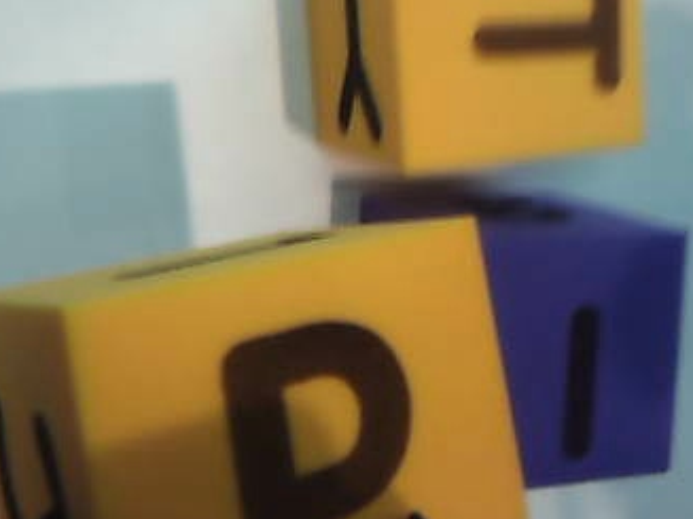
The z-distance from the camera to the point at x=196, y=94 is 0.20 metres.
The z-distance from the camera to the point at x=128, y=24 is 0.19 metres.
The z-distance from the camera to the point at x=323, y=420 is 0.10 metres.
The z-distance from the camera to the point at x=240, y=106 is 0.21 metres.
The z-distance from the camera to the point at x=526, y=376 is 0.19 metres.
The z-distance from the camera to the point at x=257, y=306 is 0.10 metres.
